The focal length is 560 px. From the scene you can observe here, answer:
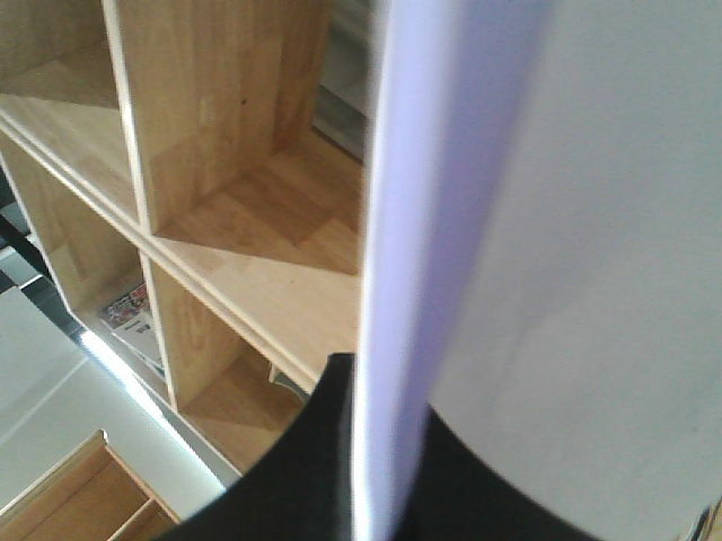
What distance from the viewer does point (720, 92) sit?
0.154 meters

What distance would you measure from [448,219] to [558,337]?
9.5 centimetres

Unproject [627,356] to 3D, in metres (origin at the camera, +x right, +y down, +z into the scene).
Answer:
(0.101, 0.040, 0.212)

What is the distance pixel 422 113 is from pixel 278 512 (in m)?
0.058

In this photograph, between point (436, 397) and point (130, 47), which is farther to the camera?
point (130, 47)

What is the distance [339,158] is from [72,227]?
0.551 meters

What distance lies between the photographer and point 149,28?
47.6 cm

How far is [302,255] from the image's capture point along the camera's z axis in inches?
27.04

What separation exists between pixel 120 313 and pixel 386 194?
1.210 metres

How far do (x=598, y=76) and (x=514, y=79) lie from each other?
0.129 ft

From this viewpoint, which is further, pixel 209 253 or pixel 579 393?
pixel 209 253

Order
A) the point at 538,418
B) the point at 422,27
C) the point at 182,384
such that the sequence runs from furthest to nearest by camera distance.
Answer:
the point at 182,384, the point at 538,418, the point at 422,27

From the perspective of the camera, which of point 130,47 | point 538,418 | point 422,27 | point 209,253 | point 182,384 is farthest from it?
point 182,384

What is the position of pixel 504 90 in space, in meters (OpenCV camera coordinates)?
(0.036, -0.040, 0.141)

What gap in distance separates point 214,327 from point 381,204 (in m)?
0.950

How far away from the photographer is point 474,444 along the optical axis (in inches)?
8.16

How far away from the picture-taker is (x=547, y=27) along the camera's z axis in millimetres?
154

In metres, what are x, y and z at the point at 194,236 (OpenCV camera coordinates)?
(-0.197, -0.017, 0.674)

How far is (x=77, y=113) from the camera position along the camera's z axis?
759 millimetres

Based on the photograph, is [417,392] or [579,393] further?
[417,392]

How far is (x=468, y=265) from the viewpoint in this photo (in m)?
0.167

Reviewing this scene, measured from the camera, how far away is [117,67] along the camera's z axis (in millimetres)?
482

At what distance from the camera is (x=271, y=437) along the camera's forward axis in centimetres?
111.1
